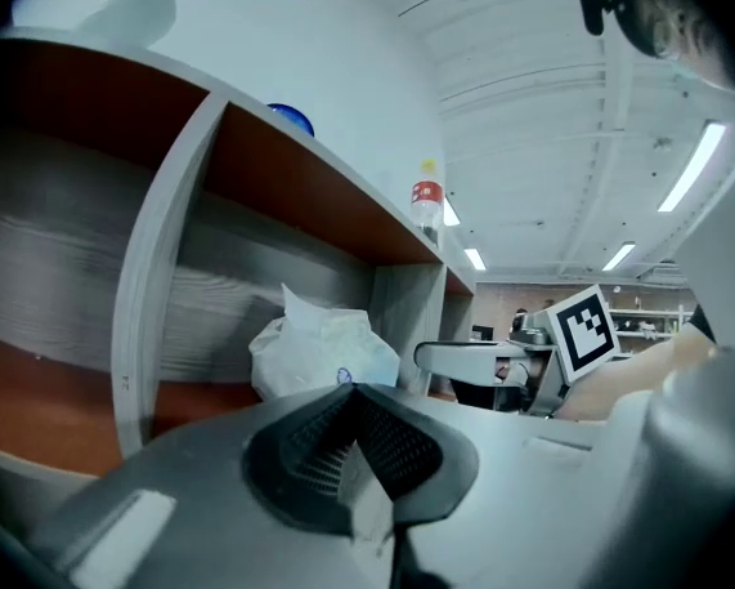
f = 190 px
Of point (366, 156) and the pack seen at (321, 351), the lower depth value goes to the pack seen at (321, 351).
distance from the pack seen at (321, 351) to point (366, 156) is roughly 37 cm
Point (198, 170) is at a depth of 9 cm.
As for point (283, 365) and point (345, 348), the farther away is point (345, 348).
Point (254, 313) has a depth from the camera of 21 cm.
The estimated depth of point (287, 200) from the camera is 17 cm.
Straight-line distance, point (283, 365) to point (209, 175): 18 cm.
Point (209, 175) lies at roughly 13 cm from the camera.
